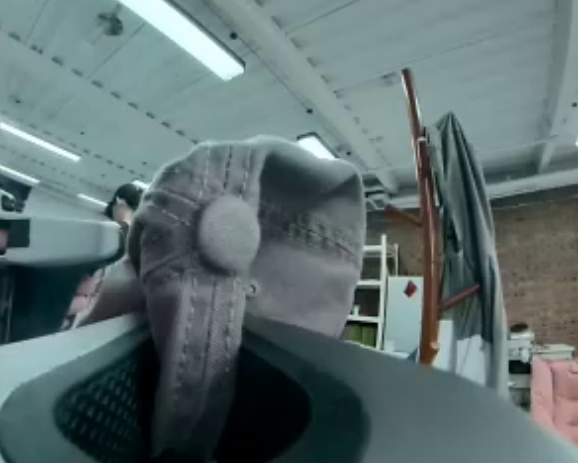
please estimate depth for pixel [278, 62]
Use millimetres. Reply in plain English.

From where the picture was taken, pixel [278, 62] is about 1928 millimetres away.

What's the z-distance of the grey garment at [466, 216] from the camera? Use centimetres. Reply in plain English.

Looking through the camera, the grey garment at [466, 216] is about 62.6 centimetres away.

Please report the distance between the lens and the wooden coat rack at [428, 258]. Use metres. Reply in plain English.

In camera coordinates, the wooden coat rack at [428, 258] has a depth of 0.631 metres.

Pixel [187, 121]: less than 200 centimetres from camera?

no

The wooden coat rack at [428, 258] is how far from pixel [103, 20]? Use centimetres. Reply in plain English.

The Euclidean distance from pixel [103, 20] to the wooden coat rack at [428, 258] measures 186.3 centimetres.

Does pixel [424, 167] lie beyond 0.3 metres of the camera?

yes

